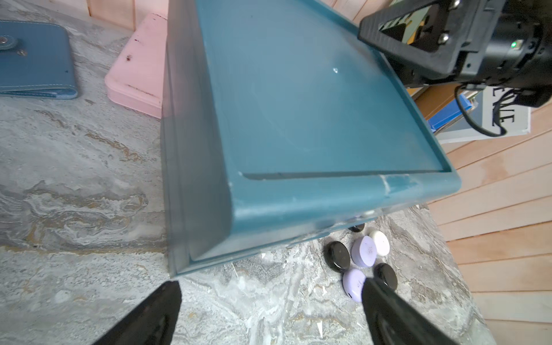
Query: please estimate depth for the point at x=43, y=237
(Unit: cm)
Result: 19.0
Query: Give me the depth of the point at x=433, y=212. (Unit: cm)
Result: 64.6
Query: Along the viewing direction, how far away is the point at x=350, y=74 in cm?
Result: 14.4
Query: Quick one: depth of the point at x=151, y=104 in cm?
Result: 27.6
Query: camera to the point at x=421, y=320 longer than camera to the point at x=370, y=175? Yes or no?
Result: No
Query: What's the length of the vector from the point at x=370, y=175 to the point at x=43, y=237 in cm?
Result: 29.4
